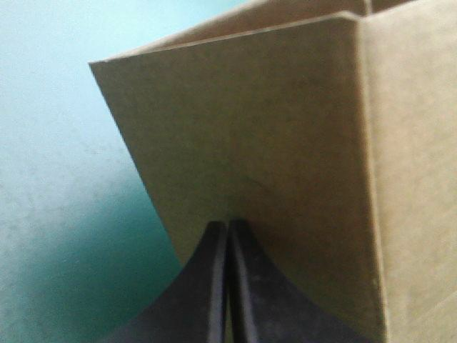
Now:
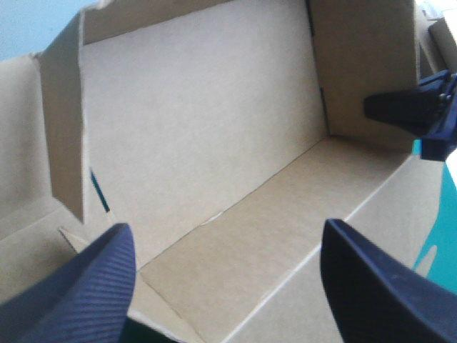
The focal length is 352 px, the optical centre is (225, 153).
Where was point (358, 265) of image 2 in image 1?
on the gripper
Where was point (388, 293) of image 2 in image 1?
on the gripper
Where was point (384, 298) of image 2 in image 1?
on the gripper
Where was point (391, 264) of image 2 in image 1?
on the gripper
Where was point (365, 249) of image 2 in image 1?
on the gripper
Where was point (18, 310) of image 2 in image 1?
on the gripper
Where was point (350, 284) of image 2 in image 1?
on the gripper
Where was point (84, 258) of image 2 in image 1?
on the gripper
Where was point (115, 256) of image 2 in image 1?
on the gripper
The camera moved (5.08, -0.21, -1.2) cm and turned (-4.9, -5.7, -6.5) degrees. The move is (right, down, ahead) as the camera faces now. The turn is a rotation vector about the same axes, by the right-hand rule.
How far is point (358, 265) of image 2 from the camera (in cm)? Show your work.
Same point in image 1: it moves with the camera, so can't triangulate
Estimated depth ~ 9.1 cm
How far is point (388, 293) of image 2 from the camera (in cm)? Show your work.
Same point in image 1: it moves with the camera, so can't triangulate
Estimated depth ~ 7.6 cm
